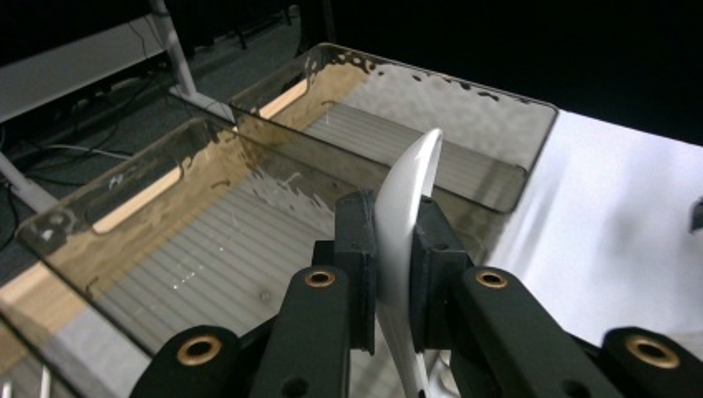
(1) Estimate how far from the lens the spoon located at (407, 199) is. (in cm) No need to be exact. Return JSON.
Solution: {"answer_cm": 10}
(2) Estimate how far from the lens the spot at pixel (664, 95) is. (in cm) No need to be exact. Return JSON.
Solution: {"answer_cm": 59}
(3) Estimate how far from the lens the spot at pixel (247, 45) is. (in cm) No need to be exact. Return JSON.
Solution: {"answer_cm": 214}
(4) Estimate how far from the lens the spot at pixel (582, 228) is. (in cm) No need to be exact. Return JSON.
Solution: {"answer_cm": 32}
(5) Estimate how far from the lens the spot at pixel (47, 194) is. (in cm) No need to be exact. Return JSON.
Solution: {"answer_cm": 128}
